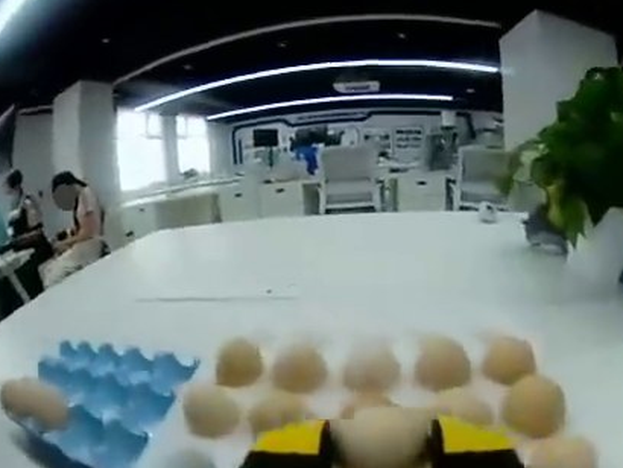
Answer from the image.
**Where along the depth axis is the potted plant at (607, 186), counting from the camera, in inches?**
11.1 inches or so.

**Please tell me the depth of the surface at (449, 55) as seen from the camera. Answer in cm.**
It's roughly 403.9 centimeters from the lens.

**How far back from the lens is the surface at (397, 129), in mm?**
I'd say 6020 millimeters.

